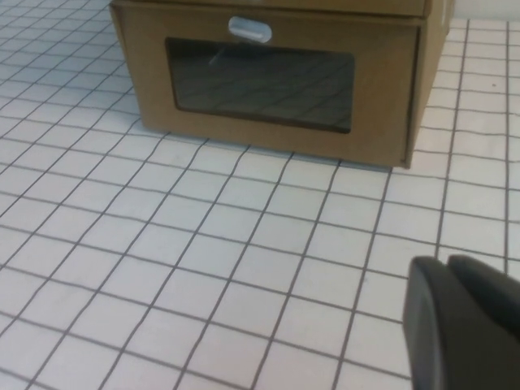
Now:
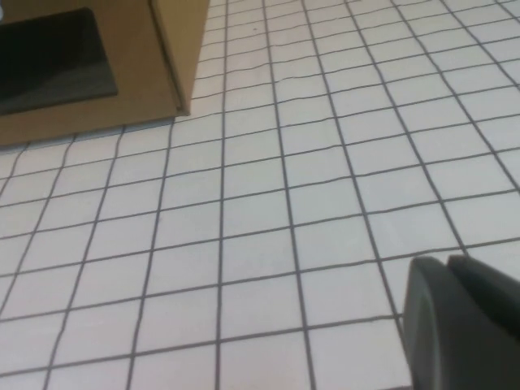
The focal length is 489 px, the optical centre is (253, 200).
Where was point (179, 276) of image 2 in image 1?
[378, 354]
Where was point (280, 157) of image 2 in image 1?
[503, 258]
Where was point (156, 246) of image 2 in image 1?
[358, 308]
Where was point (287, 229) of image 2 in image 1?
hidden
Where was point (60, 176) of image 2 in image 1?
[275, 192]
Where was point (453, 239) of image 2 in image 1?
out of view
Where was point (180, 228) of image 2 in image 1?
[384, 299]
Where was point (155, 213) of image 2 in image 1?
[361, 270]
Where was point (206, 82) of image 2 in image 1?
[432, 134]
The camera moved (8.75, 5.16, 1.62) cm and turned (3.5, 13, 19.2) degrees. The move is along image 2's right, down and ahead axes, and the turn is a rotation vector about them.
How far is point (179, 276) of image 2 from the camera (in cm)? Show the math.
Match in image 1: (378, 354)
Lens distortion: small
With the camera's turn undone = (378, 354) rotated by (-3.5, -13, -19.2) degrees = (315, 349)
Parallax in x = 315 − 179 = 136 px
Pixels from centre = 315 − 253 = 62 px
Depth = (focal length × move right − pixels from centre × move ahead) / parallax = (489 × 8.75 − 62 × 1.62) / 136 = (4278.75 − 100.44) / 136 = 4178.31 / 136 = 30.7 cm
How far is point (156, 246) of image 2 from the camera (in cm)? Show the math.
Match in image 1: (358, 308)
Lens distortion: small
With the camera's turn undone = (358, 308) rotated by (-3.5, -13, -19.2) degrees = (282, 314)
Parallax in x = 282 − 156 = 126 px
Pixels from centre = 282 − 253 = 29 px
Depth = (focal length × move right − pixels from centre × move ahead) / parallax = (489 × 8.75 − 29 × 1.62) / 126 = (4278.75 − 46.98) / 126 = 4231.77 / 126 = 33.6 cm
